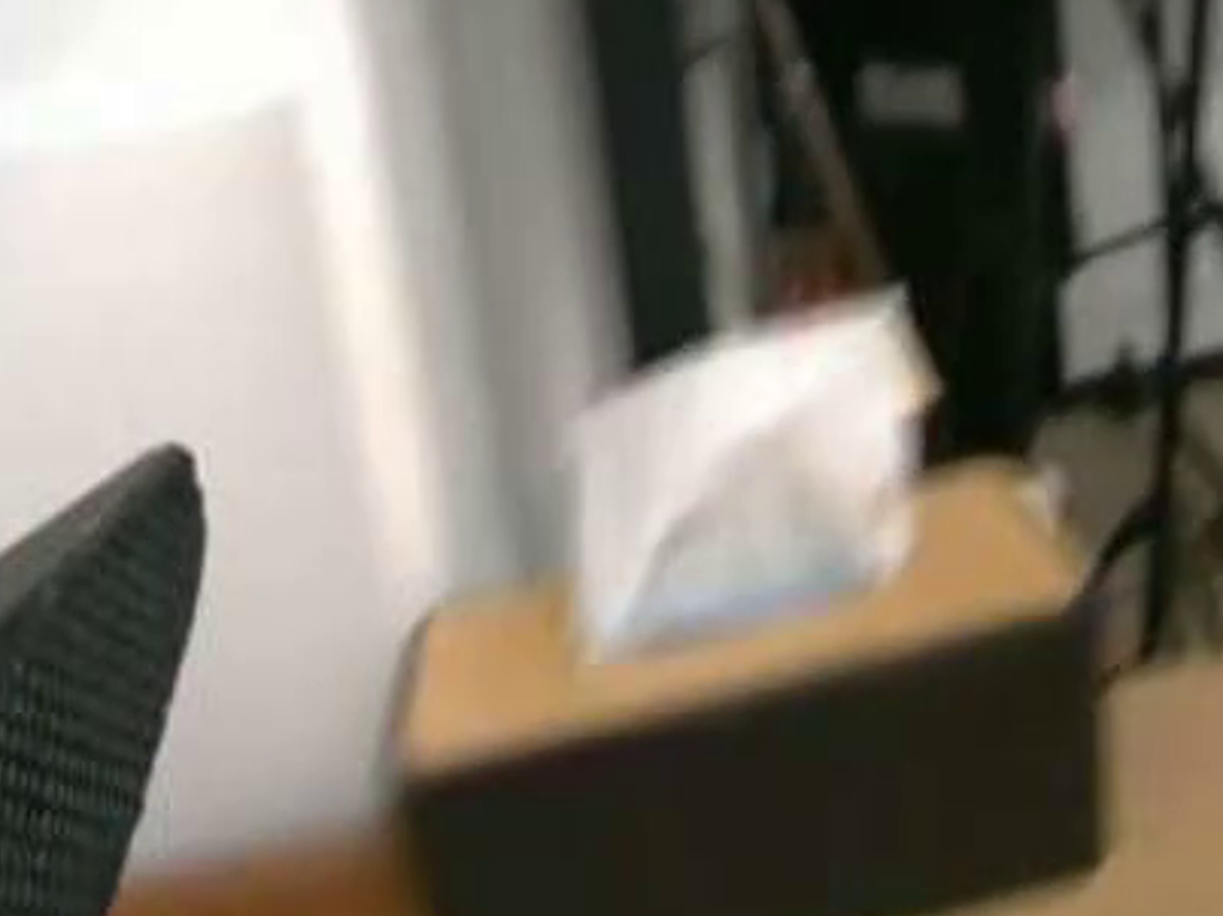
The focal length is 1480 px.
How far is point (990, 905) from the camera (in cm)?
49.0
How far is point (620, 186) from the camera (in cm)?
67.6
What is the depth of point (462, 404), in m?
0.61
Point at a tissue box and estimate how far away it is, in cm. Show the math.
Pixel: (745, 729)
Edge pixels: (401, 837), (1096, 652)
Apparent span = √((1096 - 401)² + (837 - 652)²) = 719 px
Actual span ≈ 22.6 cm
Distance from the camera = focal length × actual span / apparent span = 1480 × 22.6 / 719 = 46.5 cm
